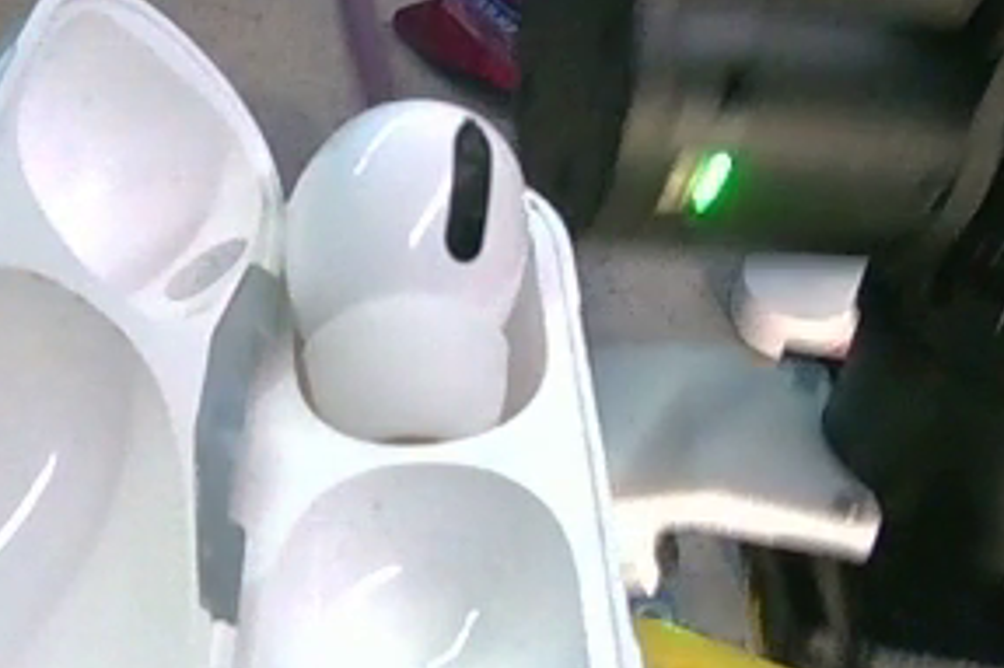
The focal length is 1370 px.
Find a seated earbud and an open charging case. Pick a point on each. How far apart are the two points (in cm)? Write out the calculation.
Seated earbud: pixel (411, 278), depth: about 7.6 cm
Open charging case: pixel (236, 550), depth: about 6.5 cm
Offset in the image plane: about 1.5 cm
Depth offset = 7.6 - 6.5 = 1.1 cm
Straight-line distance = sqrt(offset in the image plane^2 + depth offset^2) = sqrt(1.5^2 + 1.1^2) = 1.9 cm
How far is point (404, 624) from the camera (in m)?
0.067
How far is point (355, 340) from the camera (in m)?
0.075
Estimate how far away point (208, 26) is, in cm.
60.8
